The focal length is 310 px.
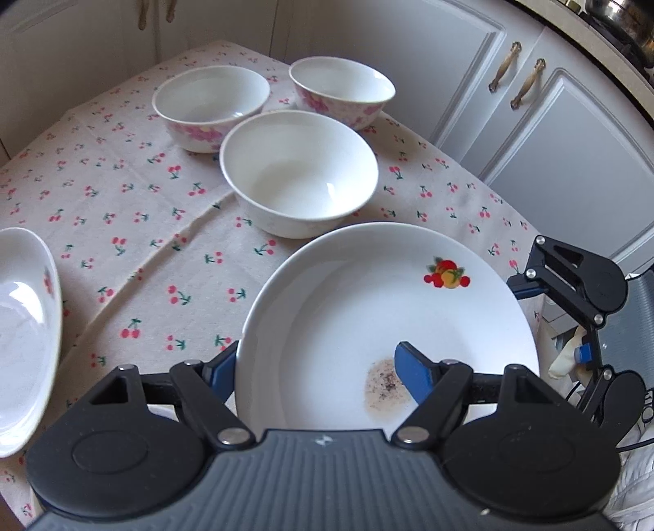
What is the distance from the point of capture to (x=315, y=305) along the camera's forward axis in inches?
6.26

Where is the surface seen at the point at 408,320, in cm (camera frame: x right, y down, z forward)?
(5.0, 2.8, 17.5)

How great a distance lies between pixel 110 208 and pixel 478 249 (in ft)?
1.116

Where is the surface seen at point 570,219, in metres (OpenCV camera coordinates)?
(0.606, -0.134, 0.556)

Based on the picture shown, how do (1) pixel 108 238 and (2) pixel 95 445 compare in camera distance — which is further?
(1) pixel 108 238

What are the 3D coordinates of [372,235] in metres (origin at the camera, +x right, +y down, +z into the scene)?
(0.027, -0.021, 0.166)

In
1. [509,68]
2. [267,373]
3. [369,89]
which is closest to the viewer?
[267,373]

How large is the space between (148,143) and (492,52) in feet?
2.158

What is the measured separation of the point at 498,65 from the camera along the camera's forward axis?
450mm

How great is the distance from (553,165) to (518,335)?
0.605 meters

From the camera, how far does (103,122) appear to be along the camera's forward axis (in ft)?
0.835

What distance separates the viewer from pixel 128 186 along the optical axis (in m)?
0.225

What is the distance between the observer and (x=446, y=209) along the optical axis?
0.282 metres

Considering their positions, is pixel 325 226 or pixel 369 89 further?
pixel 369 89

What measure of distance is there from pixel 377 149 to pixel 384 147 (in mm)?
11

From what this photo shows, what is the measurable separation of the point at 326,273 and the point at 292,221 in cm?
4.4

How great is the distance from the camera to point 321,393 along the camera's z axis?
5.79 inches

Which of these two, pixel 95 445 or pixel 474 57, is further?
pixel 474 57

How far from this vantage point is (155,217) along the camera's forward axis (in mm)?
218

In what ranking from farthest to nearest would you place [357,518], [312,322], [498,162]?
[498,162] > [312,322] > [357,518]

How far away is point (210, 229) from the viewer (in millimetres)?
221

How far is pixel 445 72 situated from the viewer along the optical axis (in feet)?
1.774

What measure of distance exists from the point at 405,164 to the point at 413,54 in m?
0.485
